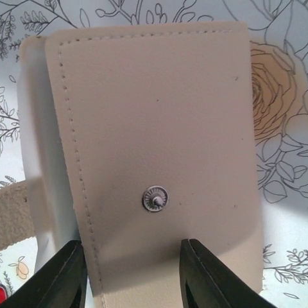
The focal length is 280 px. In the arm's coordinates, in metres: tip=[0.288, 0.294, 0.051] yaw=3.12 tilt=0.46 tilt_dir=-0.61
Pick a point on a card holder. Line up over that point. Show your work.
Card holder: pixel (153, 147)
Spot straight below the gripper: (137, 254)
Offset right in the picture ≈ 0.006 m
Offset up in the picture ≈ 0.038 m
Picture right, in the arm's axes = (cos(yaw), sin(yaw)) = (cos(3.12), sin(3.12)) = (-1.000, 0.022)
Picture up, in the arm's axes = (-sin(yaw), cos(yaw)) = (-0.022, -1.000)
Move = offset right × picture right + offset up × picture up = 0.006 × (-1.000, 0.022) + 0.038 × (-0.022, -1.000) = (-0.007, -0.038) m
New position = tip + move = (0.288, 0.294) + (-0.007, -0.038) = (0.281, 0.256) m
Length of the move = √((-0.007)² + (-0.038)²) = 0.039 m
Lined up to begin with (within 0.02 m)? 0.039 ≥ 0.02, so no
